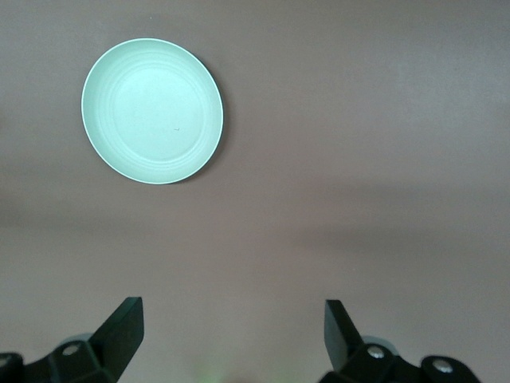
Prompt: need to line up on the mint green plate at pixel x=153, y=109, how much each way
A. left by 16 cm; up by 16 cm
B. right by 16 cm; up by 16 cm
C. left by 16 cm; down by 16 cm
D. right by 16 cm; down by 16 cm
Response: A. left by 16 cm; up by 16 cm

Prompt: would 50 cm of forward travel leave the gripper short of the mint green plate
A. Yes
B. No
Response: B. No

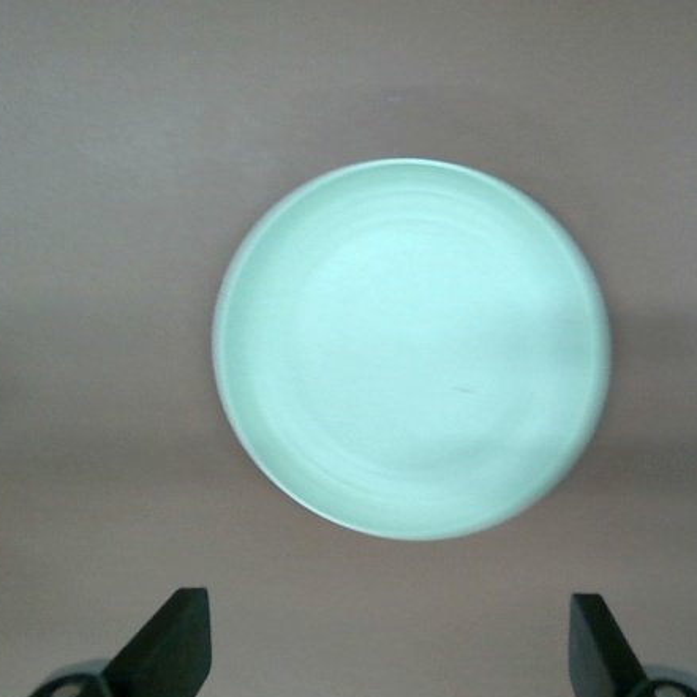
Prompt: would 10 cm of forward travel leave the gripper short of the mint green plate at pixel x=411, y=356
A. Yes
B. No
Response: A. Yes

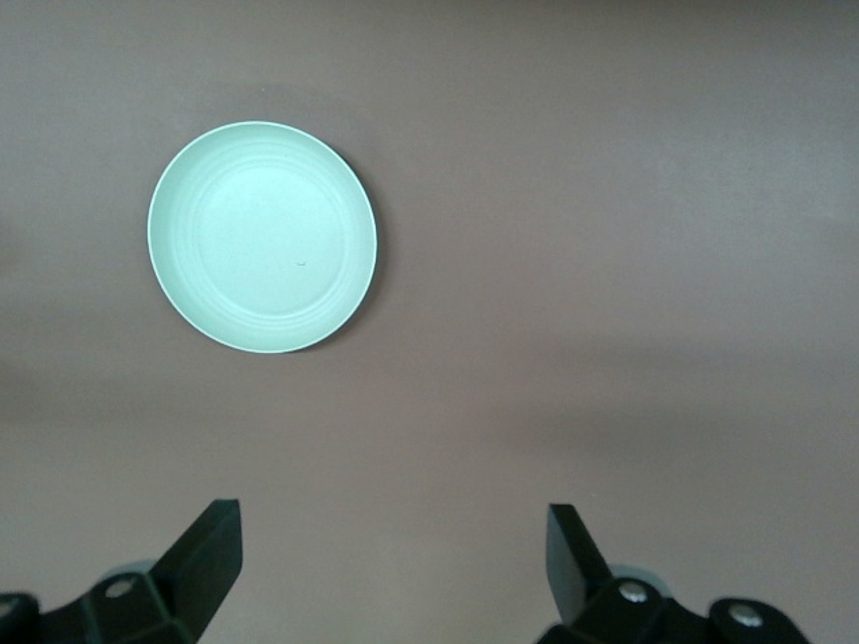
Prompt: would 30 cm of forward travel leave the gripper short of the mint green plate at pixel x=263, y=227
A. No
B. Yes
Response: B. Yes

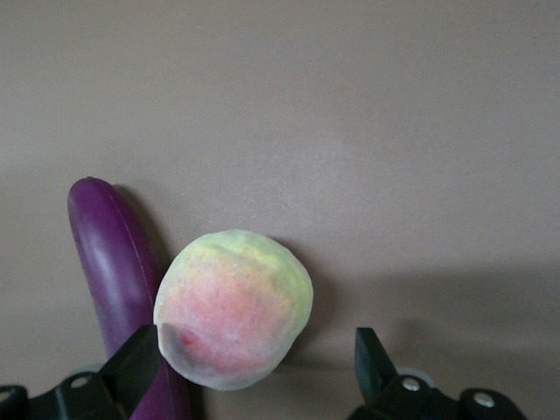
Prompt: would 1.5 cm of forward travel leave the gripper short of the long glossy purple eggplant
A. No
B. Yes
Response: B. Yes

